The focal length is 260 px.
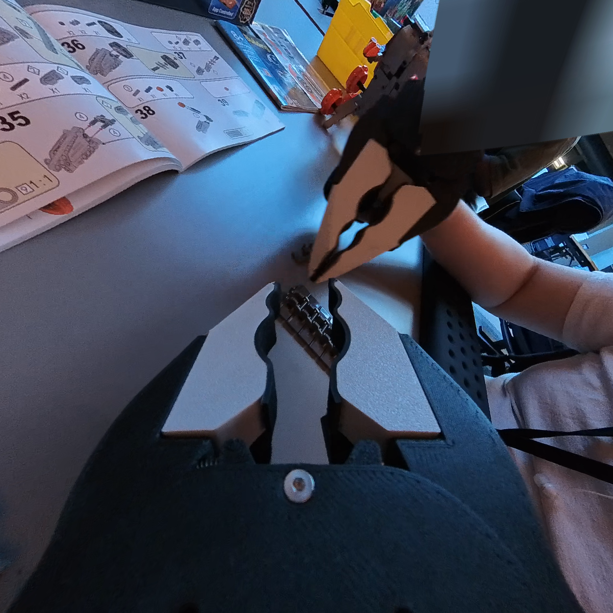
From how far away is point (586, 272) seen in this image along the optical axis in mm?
330

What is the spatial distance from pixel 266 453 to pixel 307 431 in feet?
0.100

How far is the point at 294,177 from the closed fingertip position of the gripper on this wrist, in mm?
177

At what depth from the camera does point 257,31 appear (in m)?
0.381

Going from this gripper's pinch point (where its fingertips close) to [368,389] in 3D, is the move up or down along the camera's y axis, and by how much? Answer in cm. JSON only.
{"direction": "down", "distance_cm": 3.8}

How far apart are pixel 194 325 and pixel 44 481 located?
0.263ft

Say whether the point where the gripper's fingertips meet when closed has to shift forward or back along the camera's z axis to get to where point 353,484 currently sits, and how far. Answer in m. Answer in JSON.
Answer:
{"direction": "back", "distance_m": 0.102}

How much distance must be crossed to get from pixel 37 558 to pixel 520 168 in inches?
55.61

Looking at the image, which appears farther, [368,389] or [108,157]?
[108,157]

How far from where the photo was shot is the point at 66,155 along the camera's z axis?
126mm

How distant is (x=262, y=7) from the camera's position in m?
0.452

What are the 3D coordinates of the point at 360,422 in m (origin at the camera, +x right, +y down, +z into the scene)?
(0.014, 0.030, 0.067)

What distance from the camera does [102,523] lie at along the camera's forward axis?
0.049 m

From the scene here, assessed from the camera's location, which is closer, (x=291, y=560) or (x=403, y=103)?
(x=291, y=560)

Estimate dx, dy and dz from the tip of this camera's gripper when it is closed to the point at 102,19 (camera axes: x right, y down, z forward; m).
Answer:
(-0.153, -0.201, 0.041)

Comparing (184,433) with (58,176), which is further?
(58,176)

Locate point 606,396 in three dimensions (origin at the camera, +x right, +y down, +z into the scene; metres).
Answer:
(0.319, 0.096, 0.274)

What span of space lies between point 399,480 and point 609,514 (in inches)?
13.06

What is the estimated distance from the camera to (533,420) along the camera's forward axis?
0.977 ft

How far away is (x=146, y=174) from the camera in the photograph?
15.4 cm

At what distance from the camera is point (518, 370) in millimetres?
1236

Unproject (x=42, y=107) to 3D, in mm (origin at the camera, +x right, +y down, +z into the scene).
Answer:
(-128, -97, 125)

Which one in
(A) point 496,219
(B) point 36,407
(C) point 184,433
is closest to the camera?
(C) point 184,433

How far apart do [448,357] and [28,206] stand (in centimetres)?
32.7

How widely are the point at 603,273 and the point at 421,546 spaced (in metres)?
0.453

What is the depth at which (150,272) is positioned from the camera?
143 millimetres

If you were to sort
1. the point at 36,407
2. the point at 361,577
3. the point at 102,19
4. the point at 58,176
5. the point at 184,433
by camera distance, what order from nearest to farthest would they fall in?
the point at 361,577 < the point at 184,433 < the point at 36,407 < the point at 58,176 < the point at 102,19
